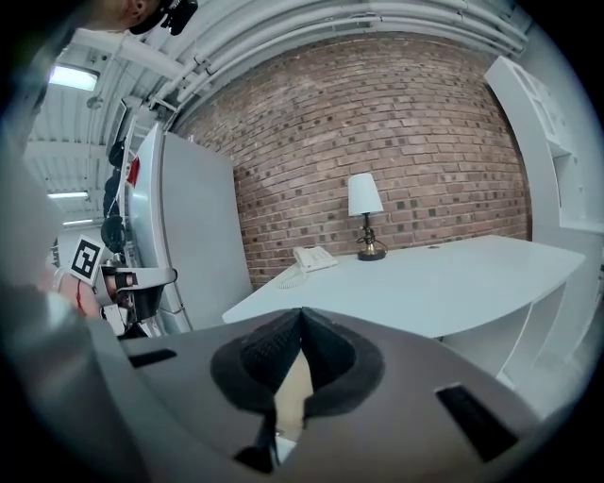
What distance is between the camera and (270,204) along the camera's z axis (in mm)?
885

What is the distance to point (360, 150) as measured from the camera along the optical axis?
2.200 ft

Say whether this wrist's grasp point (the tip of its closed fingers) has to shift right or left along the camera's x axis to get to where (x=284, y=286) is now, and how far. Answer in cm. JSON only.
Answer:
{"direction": "left", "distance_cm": 5.2}

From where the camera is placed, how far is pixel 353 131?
0.662 m

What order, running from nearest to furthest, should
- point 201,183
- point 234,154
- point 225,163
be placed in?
point 201,183, point 225,163, point 234,154

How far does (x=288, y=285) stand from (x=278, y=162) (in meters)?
0.739

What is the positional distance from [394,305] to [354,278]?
0.613 ft

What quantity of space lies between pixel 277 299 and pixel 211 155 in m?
0.878

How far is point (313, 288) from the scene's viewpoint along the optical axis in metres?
0.433

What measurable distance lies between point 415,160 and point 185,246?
3.966ft

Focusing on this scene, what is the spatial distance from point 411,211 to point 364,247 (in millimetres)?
319

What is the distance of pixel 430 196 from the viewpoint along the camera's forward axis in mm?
581

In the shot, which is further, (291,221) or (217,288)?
(291,221)

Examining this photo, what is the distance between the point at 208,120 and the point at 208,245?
1.325 metres

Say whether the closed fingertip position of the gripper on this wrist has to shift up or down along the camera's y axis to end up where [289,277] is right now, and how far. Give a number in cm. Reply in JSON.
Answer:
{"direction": "down", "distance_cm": 10.3}

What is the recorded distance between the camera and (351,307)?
0.973 feet

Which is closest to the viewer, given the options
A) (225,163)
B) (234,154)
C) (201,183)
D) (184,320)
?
(184,320)

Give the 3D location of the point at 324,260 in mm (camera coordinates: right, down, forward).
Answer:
(100, 94, 617)

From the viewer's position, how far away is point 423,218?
2.003ft

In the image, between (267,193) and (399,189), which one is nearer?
(399,189)

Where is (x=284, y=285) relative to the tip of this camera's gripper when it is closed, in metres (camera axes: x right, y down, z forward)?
(-0.053, 0.110, 0.382)

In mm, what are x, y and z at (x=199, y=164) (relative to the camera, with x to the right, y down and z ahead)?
(-545, -401, 615)

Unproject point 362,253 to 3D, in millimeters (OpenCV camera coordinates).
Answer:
(286, 65, 631)

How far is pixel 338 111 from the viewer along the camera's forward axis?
665 mm

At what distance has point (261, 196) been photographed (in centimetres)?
89.9

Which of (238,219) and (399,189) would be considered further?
(238,219)

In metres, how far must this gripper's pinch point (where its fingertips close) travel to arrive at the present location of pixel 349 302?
0.264
